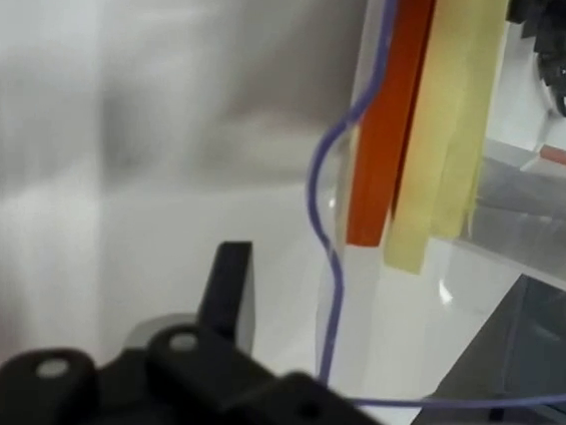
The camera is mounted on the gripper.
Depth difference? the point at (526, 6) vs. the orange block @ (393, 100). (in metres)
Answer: 0.178 m
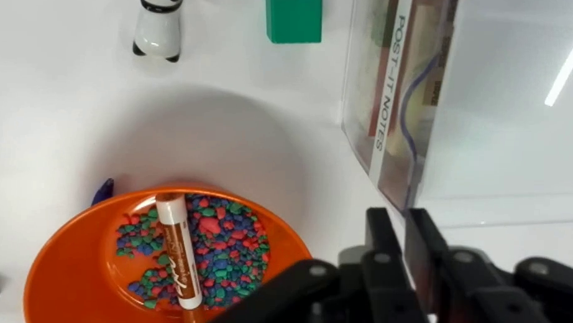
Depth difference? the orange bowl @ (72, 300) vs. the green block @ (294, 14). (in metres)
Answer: 0.050 m
